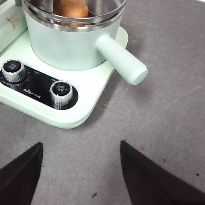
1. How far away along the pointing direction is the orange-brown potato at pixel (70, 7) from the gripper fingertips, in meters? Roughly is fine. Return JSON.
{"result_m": 0.22}
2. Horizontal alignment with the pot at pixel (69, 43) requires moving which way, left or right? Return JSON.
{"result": "left"}
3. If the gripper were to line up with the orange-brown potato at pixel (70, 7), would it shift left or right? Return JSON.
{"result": "left"}
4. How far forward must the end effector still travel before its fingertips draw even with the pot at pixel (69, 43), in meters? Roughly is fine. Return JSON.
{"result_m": 0.18}
